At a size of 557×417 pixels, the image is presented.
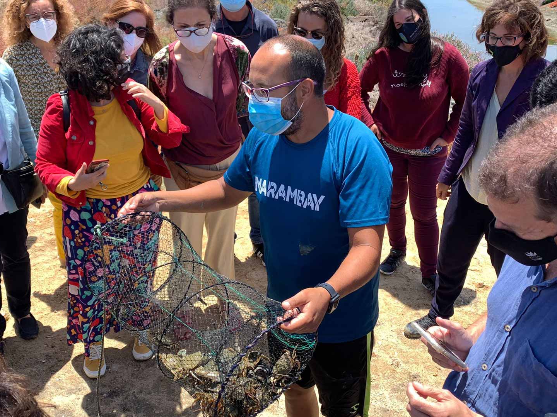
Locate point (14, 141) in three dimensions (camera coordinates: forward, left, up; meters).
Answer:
(3.51, 1.71, 0.44)

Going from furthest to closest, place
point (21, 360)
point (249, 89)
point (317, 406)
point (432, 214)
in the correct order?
point (432, 214) → point (21, 360) → point (317, 406) → point (249, 89)

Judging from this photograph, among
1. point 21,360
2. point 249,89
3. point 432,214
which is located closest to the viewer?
point 249,89

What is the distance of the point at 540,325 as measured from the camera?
1.68m

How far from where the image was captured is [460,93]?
4.37 m

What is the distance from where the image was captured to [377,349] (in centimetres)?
410

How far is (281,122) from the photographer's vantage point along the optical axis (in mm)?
2388

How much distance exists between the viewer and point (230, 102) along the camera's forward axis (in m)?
3.94

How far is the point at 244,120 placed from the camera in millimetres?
4947

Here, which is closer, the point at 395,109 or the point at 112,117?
the point at 112,117

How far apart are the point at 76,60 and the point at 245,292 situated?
1634 millimetres

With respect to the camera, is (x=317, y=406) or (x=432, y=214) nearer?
(x=317, y=406)

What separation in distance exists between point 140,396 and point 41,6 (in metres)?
3.13

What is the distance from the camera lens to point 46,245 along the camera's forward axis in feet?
17.9

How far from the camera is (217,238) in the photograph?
4.25 metres

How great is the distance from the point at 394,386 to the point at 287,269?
5.46 feet

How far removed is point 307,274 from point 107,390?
1.94 meters

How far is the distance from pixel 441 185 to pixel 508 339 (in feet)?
7.96

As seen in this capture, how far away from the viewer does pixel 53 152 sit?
3221 millimetres

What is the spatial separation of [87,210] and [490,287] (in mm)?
3460

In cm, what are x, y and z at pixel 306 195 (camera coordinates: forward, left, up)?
(238, -12, 6)

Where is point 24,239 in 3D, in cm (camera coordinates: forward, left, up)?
(389, 182, -23)
